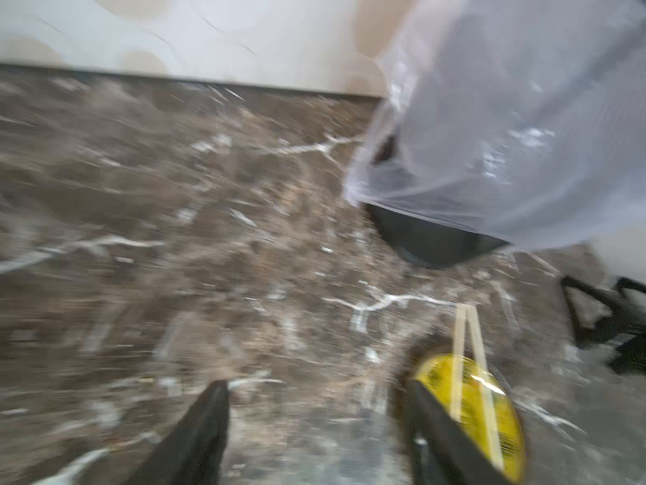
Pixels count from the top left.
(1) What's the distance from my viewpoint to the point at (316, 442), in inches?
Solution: Roughly 9.7 in.
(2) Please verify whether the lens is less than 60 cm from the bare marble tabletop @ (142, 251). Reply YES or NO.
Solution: YES.
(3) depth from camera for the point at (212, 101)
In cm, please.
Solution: 35.7 cm or so.
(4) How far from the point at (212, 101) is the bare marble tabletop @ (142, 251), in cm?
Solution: Estimated: 21.1 cm.
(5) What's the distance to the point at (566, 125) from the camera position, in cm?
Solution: I'd say 17.0 cm.
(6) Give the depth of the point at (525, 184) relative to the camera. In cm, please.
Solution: 20.3 cm or so.
